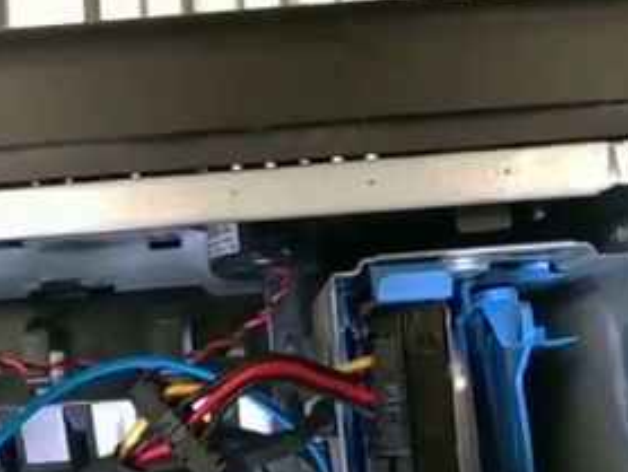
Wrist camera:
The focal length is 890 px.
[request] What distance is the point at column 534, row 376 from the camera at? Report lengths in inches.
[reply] 9.4
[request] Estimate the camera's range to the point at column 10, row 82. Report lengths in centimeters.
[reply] 18.4
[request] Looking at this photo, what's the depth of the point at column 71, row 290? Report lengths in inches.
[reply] 9.3
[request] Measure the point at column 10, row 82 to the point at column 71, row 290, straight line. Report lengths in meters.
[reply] 0.071
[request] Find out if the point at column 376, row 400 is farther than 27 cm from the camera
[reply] Nope.
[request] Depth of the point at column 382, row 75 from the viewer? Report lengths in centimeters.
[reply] 18.8
